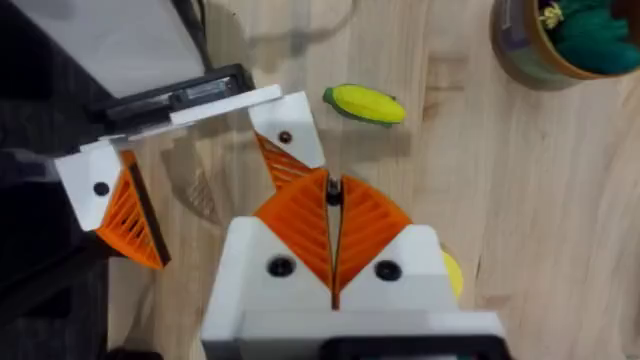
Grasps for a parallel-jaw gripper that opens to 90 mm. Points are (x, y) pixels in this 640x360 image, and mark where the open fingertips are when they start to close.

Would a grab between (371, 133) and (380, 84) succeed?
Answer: Yes

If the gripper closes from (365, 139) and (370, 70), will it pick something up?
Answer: Yes

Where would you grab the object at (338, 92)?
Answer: [[357, 127], [368, 80]]

